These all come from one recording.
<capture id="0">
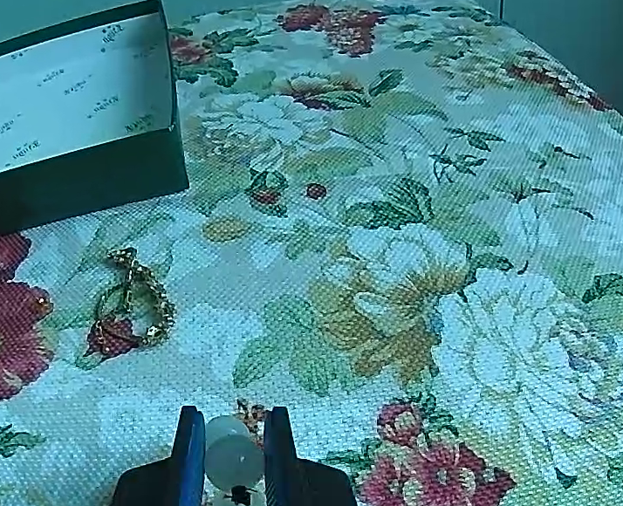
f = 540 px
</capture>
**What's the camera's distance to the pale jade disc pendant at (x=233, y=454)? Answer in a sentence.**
It's roughly 11.7 cm from the lens.

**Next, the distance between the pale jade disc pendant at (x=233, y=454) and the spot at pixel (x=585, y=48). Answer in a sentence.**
It comes to 74.0 cm.

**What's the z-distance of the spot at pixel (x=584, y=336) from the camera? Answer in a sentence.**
The depth is 18.7 cm.

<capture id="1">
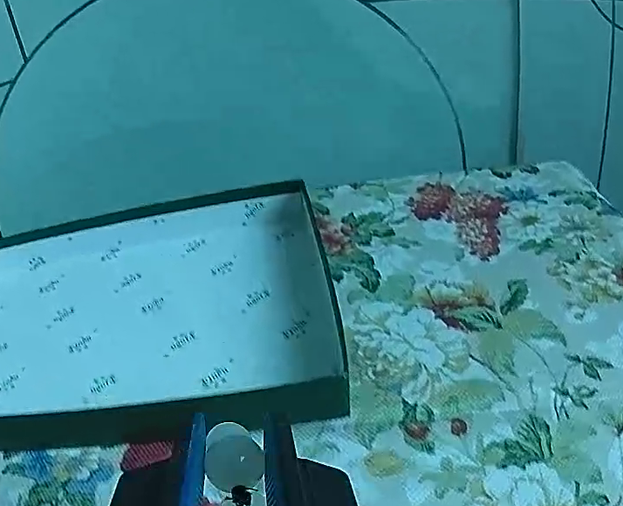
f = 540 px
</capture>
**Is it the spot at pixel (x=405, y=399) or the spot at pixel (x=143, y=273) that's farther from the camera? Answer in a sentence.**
The spot at pixel (x=143, y=273) is further away.

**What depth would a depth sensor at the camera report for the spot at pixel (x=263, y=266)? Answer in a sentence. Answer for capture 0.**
That's 21.5 cm.

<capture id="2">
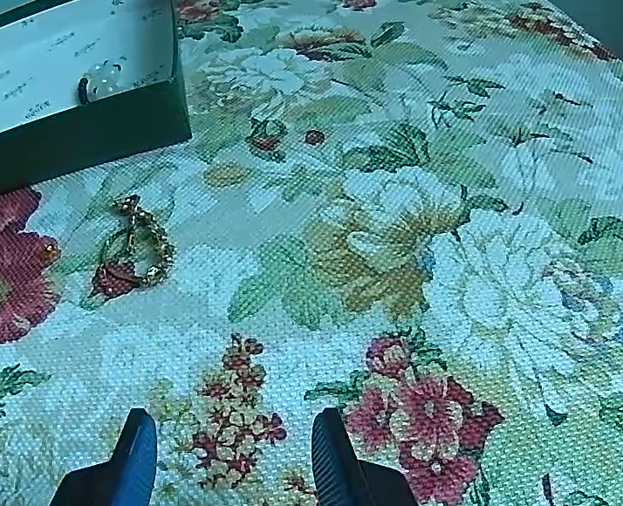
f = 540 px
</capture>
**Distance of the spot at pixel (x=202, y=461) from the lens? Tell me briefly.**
Depth: 15.2 cm.

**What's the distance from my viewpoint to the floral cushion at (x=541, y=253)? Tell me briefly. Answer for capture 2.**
About 19.7 cm from the camera.

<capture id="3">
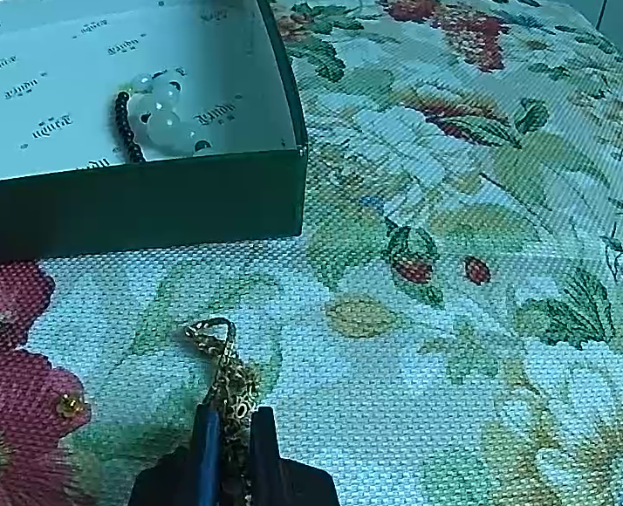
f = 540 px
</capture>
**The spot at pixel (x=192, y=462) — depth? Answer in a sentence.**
The depth is 9.5 cm.

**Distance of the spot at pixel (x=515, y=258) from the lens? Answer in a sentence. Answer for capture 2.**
The camera is 19.6 cm from the spot at pixel (x=515, y=258).

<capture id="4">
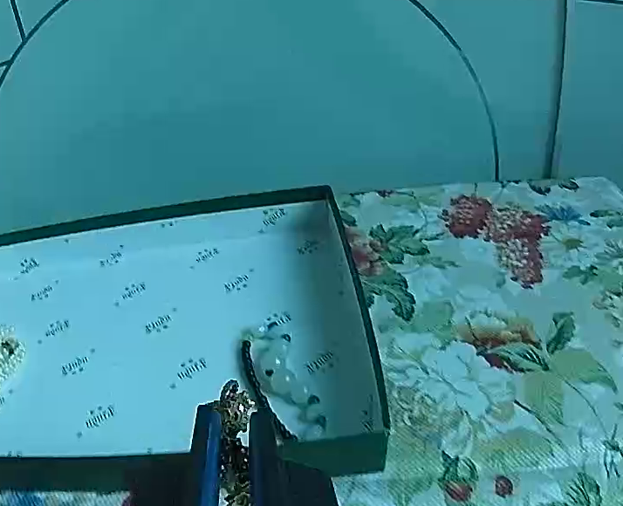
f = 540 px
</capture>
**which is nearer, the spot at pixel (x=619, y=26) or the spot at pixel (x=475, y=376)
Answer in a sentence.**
The spot at pixel (x=475, y=376) is closest.

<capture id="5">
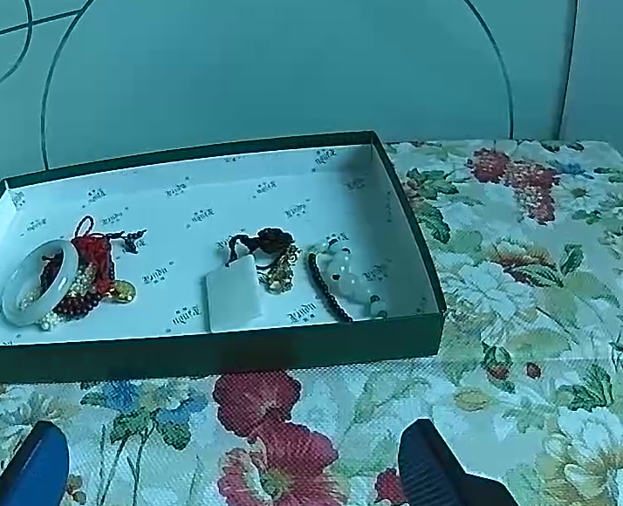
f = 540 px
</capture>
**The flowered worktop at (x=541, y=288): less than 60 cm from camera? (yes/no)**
Yes

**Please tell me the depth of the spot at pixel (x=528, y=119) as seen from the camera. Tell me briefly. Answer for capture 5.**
Roughly 54.9 cm from the viewpoint.

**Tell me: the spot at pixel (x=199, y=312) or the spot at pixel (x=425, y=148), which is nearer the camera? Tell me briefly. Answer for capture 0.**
The spot at pixel (x=199, y=312).

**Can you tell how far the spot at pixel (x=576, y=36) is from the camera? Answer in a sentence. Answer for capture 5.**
It's 48.4 cm away.

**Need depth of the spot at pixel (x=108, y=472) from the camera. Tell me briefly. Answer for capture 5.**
Roughly 24.8 cm from the viewpoint.

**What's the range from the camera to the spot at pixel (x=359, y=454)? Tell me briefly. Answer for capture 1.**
Approximately 26.4 cm.

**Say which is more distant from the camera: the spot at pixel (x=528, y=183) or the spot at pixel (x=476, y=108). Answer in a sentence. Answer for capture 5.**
The spot at pixel (x=476, y=108) lies farther out.

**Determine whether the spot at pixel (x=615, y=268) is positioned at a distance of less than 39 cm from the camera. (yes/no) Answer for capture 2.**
Yes

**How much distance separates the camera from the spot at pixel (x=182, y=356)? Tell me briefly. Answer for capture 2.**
Looks like 17.7 cm.

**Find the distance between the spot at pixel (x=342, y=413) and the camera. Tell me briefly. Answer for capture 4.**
Somewhere near 26.9 cm.

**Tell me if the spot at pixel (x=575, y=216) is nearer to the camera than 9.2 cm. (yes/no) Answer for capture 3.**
No

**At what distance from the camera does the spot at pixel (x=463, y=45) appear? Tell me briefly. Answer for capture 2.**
Roughly 30.3 cm.

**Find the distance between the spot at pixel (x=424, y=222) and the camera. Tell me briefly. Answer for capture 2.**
21.0 cm or so.

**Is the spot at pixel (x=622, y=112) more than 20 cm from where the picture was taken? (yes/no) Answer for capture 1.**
Yes

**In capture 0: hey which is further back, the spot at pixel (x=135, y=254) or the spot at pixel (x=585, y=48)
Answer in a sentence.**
It would be the spot at pixel (x=585, y=48).

